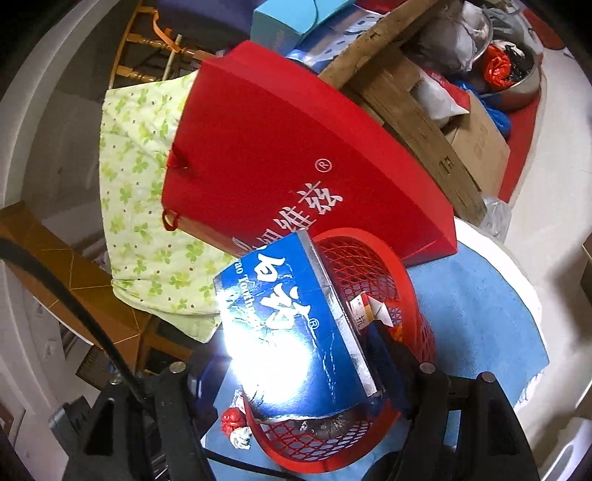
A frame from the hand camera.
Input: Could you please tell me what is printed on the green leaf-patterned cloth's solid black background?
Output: Its background is pale, not black.
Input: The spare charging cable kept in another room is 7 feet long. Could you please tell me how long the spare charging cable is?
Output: The spare charging cable is 7 feet long.
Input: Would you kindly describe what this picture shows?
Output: A robot gripper is near a blue box with white lettering in a plastic basket, with a large carton, a patterned cloth and assorted household items around it.
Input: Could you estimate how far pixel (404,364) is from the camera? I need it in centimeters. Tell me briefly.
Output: The depth is 7.7 cm.
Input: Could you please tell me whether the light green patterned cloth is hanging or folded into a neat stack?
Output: The cloth is hanging loosely.
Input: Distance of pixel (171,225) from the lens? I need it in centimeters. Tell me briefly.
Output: About 30.1 cm from the camera.
